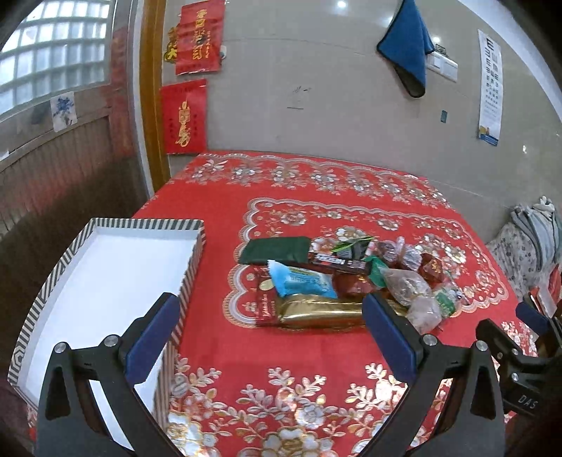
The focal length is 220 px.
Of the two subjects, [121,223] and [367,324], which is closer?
[367,324]

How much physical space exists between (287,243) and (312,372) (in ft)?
0.57

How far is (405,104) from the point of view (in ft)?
1.77

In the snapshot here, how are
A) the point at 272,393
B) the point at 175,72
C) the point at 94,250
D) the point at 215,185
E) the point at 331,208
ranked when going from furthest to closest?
the point at 175,72
the point at 215,185
the point at 331,208
the point at 94,250
the point at 272,393

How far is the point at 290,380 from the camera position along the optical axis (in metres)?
0.17

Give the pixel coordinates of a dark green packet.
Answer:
(274, 250)

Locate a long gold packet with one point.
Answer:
[323, 311]

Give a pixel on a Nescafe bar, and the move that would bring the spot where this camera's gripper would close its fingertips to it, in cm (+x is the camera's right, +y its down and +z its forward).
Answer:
[339, 262], offset (8.7, 0.5, 13.0)

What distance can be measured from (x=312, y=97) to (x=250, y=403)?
2.401 ft

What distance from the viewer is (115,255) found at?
0.903 ft

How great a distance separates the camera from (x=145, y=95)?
20.24 inches

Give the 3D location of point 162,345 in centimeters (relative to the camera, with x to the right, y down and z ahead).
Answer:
(-5.0, 5.3, 8.1)

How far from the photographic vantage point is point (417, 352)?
0.184 ft

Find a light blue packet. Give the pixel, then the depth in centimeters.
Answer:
(300, 281), 23.2 centimeters

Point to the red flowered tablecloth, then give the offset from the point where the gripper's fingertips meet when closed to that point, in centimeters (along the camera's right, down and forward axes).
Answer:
[281,355], offset (1.1, 9.2, 6.4)

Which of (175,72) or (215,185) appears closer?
(215,185)

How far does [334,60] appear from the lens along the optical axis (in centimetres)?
49.5

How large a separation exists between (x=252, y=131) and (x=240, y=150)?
0.08 meters

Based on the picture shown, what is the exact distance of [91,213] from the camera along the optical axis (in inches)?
17.25

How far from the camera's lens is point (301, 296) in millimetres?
220

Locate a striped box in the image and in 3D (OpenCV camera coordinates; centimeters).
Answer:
(191, 267), at (-9.4, 4.4, 24.6)

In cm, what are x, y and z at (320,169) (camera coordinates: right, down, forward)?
(14.5, -17.6, 59.6)

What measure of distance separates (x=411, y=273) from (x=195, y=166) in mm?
566
